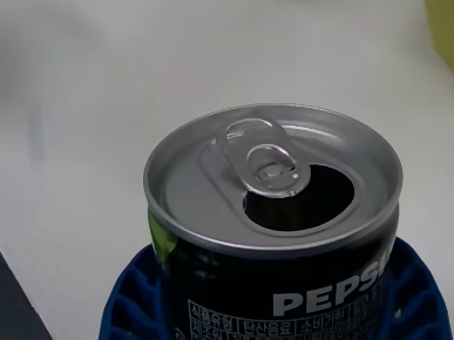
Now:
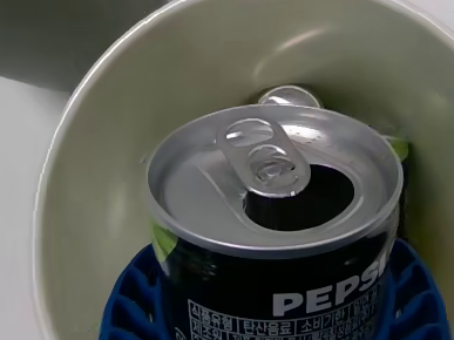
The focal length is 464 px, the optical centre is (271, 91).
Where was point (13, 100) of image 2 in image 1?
out of view
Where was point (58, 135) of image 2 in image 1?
out of view
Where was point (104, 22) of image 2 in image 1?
out of view
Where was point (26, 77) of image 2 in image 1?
out of view
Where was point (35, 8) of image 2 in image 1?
out of view
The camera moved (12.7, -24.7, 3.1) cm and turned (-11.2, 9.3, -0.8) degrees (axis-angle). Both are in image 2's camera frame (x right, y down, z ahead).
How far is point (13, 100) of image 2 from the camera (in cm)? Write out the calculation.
Same point in image 1: out of view, so can't triangulate
Depth ≈ 47.4 cm
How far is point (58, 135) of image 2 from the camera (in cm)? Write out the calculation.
Same point in image 1: out of view, so can't triangulate
Depth ≈ 20.9 cm
